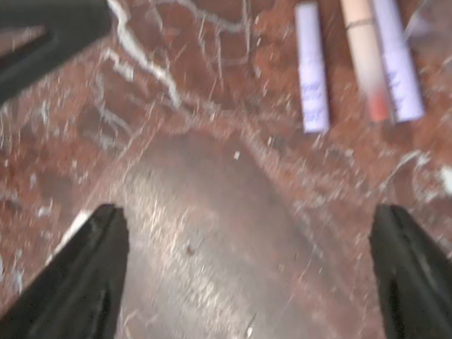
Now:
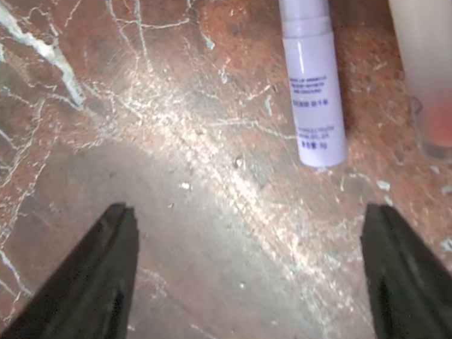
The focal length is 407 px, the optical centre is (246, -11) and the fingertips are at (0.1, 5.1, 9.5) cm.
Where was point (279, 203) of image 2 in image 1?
[292, 164]
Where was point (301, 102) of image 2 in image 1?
[306, 97]
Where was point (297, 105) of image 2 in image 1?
[304, 100]
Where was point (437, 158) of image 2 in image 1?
[376, 134]
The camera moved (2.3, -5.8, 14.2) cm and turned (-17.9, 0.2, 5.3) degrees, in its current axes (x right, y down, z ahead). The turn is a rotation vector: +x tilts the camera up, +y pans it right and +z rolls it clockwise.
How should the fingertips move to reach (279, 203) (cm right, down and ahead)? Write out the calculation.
Same point in image 1: (292, 164)
Lens distortion: small
Without the rotation = (292, 164) rotated by (17.9, -0.2, -5.3) degrees = (296, 23)
Shift in y = 23 - 203 = -180 px
Pixels from centre = 23 - (-11) = 34 px
Depth = (focal length × move down - pixels from centre × move ahead) / shift = (407 × (-5.8) - 34 × 14.2) / (-180) = (-2360.6 - 482.8) / (-180) = -2843.4 / (-180) = 15.8 cm
Right of the camera ≈ 1.3 cm
Down from the camera ≈ 7.8 cm
Offset = (right, down, depth) - fingertips = (1.3, 7.8, 15.8) - (0.1, 5.1, 9.5) = (1.2, 2.7, 6.3) cm
Between the fingers? no
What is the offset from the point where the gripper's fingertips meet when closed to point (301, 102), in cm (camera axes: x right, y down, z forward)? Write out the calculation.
Same point in image 1: (306, 97)
Lens distortion: small
Without the rotation = (306, 97) rotated by (17.9, -0.2, -5.3) degrees = (306, -38)
Shift in y = -38 - 102 = -140 px
Pixels from centre = -38 - (-11) = -27 px
Depth = (focal length × move down - pixels from centre × move ahead) / shift = (407 × (-5.8) - (-27) × 14.2) / (-140) = (-2360.6 - (-383.4)) / (-140) = -1977.2 / (-140) = 14.1 cm
Right of the camera ≈ 1.9 cm
Down from the camera ≈ 3.7 cm
Offset = (right, down, depth) - fingertips = (1.9, 3.7, 14.1) - (0.1, 5.1, 9.5) = (1.8, -1.4, 4.6) cm
Between the fingers? no
